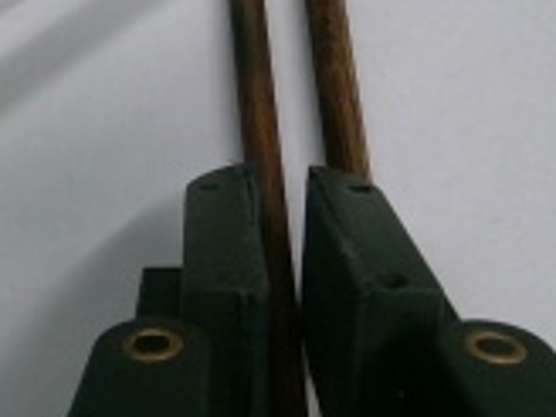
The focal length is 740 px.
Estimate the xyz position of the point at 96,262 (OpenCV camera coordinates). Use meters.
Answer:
(-0.028, 0.008, 0.111)

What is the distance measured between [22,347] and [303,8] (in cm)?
7.8

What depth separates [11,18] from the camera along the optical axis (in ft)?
0.42

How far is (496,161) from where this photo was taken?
0.13 metres

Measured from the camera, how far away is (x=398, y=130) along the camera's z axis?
13.1cm

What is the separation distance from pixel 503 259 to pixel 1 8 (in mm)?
97

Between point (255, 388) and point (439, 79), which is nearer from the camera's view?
point (255, 388)

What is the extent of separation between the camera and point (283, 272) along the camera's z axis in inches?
3.98

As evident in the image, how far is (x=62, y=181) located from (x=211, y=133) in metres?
0.03

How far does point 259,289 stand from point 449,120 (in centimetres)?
7.1

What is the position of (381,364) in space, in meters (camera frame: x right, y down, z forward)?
(0.010, 0.016, 0.076)

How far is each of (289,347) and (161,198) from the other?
36mm

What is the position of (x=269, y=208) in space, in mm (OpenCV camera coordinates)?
(-1, 0, 105)

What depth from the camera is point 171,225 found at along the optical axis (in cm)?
11.6

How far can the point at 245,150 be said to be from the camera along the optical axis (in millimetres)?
113

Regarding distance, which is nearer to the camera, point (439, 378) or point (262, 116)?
point (439, 378)

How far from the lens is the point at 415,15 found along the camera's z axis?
144mm

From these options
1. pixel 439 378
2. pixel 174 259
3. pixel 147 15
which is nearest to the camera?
pixel 439 378

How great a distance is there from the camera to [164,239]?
114 mm

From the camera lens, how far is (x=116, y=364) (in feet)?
0.22

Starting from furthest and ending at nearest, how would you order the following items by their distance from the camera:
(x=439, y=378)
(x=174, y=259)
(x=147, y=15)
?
(x=147, y=15), (x=174, y=259), (x=439, y=378)

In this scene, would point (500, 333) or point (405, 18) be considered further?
point (405, 18)

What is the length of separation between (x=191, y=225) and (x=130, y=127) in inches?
1.62
